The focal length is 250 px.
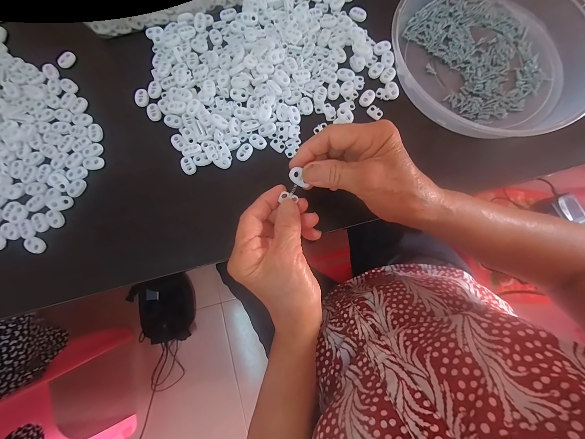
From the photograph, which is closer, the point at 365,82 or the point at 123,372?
the point at 365,82

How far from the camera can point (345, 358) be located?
0.290 m

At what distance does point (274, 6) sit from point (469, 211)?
347mm

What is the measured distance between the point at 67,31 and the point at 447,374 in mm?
568

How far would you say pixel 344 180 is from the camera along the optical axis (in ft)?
0.691

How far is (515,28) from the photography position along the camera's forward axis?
32.5cm

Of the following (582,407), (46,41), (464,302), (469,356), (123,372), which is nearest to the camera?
(582,407)

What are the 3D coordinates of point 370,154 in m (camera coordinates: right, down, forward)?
(0.063, -0.052, 0.201)

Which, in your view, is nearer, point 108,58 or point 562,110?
point 562,110

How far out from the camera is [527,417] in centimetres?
15.5

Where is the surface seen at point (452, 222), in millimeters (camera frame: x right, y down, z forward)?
(134, 3, 209)

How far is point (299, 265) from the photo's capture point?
0.200 m

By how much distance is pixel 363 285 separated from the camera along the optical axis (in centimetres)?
38.7

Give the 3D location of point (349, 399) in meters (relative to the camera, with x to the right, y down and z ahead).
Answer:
(0.052, 0.164, 0.229)

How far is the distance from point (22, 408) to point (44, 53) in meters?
0.803

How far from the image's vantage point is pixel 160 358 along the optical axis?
94.2cm

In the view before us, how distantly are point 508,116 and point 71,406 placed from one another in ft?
4.040

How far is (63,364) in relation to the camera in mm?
755

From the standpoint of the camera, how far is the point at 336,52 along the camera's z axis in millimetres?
317

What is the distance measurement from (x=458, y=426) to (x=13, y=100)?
551mm

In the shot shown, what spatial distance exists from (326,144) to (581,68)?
0.345 metres

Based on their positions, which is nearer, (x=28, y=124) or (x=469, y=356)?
(x=469, y=356)

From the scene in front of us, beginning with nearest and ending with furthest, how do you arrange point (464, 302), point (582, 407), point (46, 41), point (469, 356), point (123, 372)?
1. point (582, 407)
2. point (469, 356)
3. point (464, 302)
4. point (46, 41)
5. point (123, 372)
